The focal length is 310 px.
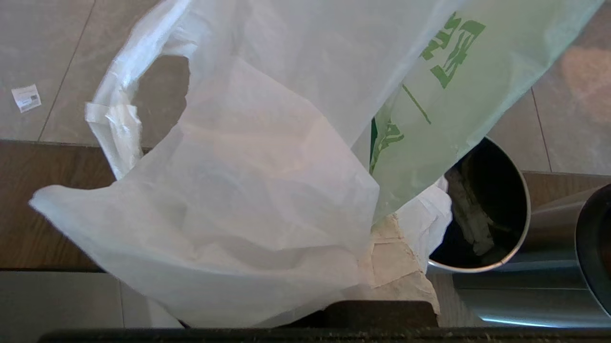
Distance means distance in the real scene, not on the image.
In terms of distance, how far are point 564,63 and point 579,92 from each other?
3.76 inches

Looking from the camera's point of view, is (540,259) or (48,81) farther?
(48,81)

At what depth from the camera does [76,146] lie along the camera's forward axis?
71.5 centimetres

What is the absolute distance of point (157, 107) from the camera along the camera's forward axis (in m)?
0.75

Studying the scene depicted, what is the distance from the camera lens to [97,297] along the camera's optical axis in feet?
1.24

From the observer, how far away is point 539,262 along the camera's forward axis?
42.8 cm

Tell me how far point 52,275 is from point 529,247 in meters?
0.65

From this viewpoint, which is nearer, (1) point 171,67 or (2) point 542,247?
(2) point 542,247

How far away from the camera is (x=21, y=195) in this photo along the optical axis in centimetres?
67.1

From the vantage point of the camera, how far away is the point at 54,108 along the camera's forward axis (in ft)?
2.46

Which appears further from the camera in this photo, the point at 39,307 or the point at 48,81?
the point at 48,81

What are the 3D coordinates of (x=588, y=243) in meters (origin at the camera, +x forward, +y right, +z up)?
(0.368, 0.342, -0.085)

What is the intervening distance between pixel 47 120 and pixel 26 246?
303 millimetres

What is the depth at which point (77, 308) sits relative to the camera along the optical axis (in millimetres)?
375

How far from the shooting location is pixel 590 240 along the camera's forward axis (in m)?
0.37

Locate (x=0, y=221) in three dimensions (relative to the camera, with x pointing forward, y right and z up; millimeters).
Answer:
(649, -654, -103)

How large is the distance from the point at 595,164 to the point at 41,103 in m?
1.40
